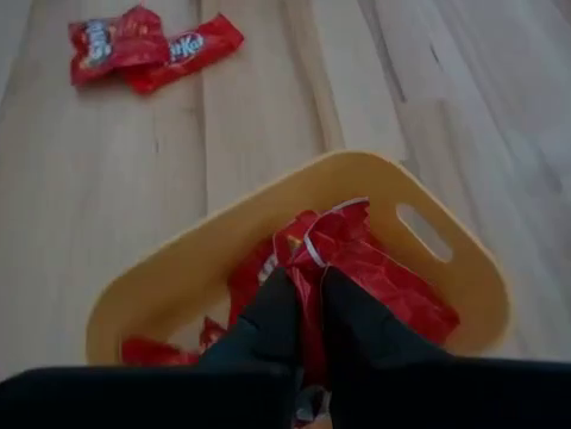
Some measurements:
Query: Determine whether pixel column 496, row 43 is positioned farther from the camera than the wrapper seen at column 318, row 286.
Result: Yes.
Query: Taking depth into account, what's the distance between the wrapper seen at column 318, row 286 and the yellow bin seen at column 186, row 280?
Result: 4.0 inches.
Query: Of the two, pixel column 238, row 259 and pixel column 314, row 277, which one is farther back?
Result: Pixel column 238, row 259.
Query: At what distance from the camera does the yellow bin seen at column 186, row 280 appear?
Result: 7.0 inches.
